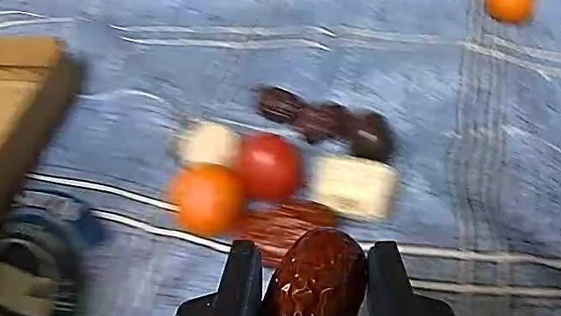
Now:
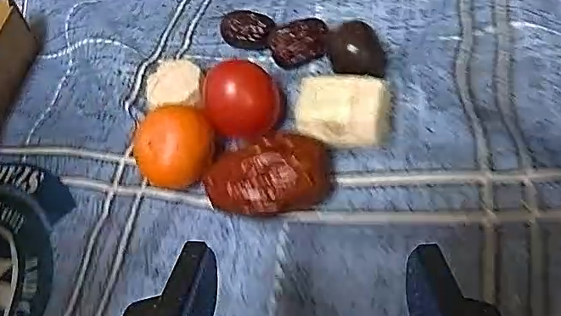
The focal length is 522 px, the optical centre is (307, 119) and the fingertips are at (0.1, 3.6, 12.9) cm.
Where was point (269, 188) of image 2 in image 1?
[286, 245]
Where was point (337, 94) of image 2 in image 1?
[351, 174]
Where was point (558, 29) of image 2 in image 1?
[542, 136]
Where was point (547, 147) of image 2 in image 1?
[519, 236]
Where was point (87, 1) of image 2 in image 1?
[129, 51]
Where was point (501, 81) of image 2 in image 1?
[488, 177]
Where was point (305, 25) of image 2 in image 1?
[330, 110]
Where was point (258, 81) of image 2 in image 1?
[285, 153]
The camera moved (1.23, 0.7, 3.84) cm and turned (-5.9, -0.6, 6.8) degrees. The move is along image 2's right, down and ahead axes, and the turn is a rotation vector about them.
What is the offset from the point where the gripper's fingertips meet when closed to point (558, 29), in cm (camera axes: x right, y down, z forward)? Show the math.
Match in image 1: (542, 136)
Lens distortion: too large to triangulate
Estimated depth ≈ 19.6 cm
Right of the camera ≈ 10.3 cm
Down from the camera ≈ -3.7 cm
From the fingertips = (right, down, depth) − fingertips = (10.3, -3.7, 19.6) − (0.1, 3.6, 12.9) = (10.2, -7.3, 6.7) cm
If I closed now, would that point be between the fingertips? no
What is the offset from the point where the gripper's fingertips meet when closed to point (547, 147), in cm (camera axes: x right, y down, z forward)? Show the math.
Match in image 1: (519, 236)
Lens distortion: too large to triangulate
Estimated depth ≈ 16.4 cm
Right of the camera ≈ 8.2 cm
Down from the camera ≈ 1.0 cm
From the fingertips = (right, down, depth) − fingertips = (8.2, 1.0, 16.4) − (0.1, 3.6, 12.9) = (8.1, -2.6, 3.5) cm
If I closed now, would that point be between the fingertips? no
